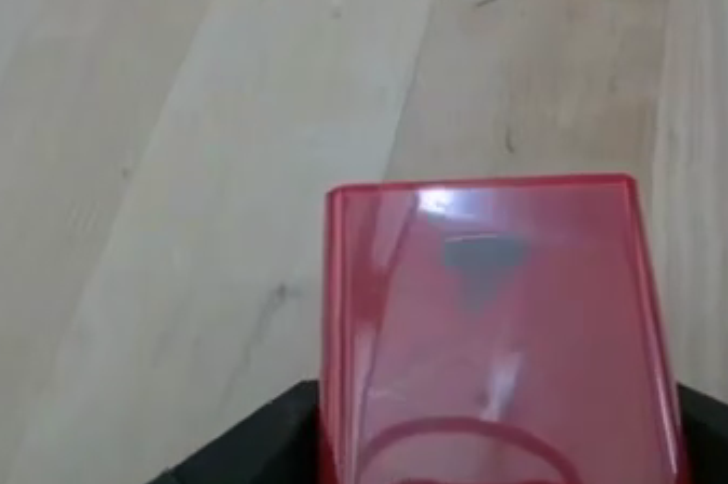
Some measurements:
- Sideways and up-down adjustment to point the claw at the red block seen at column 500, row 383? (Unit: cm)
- Right 0.1cm, up 1.3cm.
